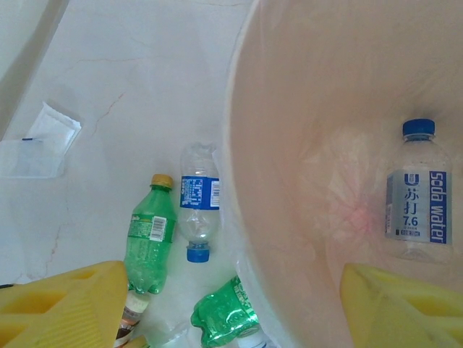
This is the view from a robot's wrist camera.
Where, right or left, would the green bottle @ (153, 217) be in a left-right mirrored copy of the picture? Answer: Right
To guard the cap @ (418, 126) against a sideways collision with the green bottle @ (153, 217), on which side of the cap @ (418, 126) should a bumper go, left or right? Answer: Left
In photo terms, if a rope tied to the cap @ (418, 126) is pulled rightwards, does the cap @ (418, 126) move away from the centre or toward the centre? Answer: Away from the centre
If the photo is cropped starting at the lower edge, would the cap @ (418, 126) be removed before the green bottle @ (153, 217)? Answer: No
